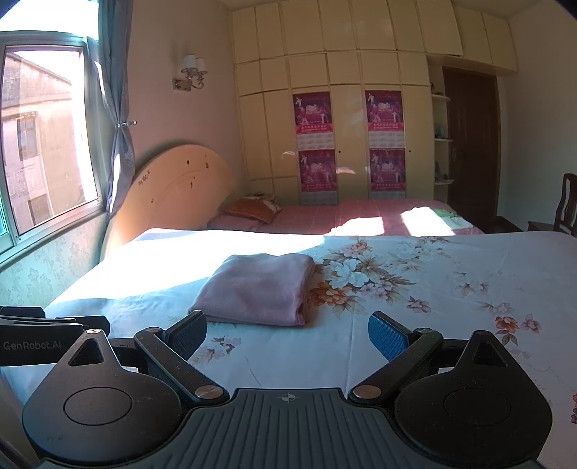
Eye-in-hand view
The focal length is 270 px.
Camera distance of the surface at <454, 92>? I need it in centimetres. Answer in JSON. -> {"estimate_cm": 248.0}
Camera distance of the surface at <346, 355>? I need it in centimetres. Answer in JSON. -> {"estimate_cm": 38.9}
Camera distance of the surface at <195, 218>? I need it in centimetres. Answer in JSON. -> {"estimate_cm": 188.0}
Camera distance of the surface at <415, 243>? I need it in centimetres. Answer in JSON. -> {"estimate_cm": 77.5}
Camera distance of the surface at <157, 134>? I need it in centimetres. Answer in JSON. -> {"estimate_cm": 149.6}
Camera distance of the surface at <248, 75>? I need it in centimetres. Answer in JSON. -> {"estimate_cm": 248.9}
